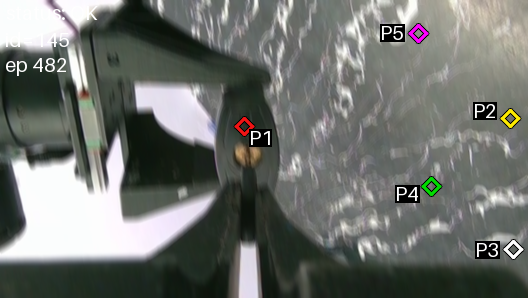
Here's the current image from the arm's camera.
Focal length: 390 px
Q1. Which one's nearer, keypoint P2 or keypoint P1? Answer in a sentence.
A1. Keypoint P1 is in front.

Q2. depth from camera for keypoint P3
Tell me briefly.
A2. Around 39.1 cm.

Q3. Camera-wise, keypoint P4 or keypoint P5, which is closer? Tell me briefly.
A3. keypoint P5

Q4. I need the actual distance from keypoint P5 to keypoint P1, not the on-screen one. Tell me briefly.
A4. approx 25.9 cm

